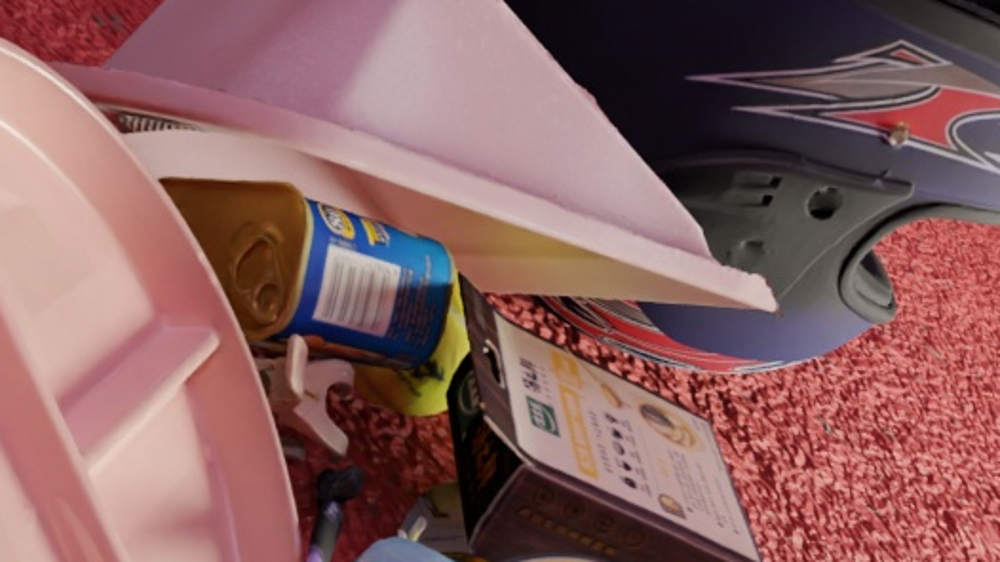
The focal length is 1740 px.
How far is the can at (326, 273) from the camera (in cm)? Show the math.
Edge pixels: (174, 204), (453, 262)
Physical size ≈ 10.8 cm
Apparent size = √((453 − 174)² + (262 − 204)²) = 285 px
Distance from the camera = focal length × physical size ÷ apparent size = 1740 × 10.8 ÷ 285 = 65.9 cm
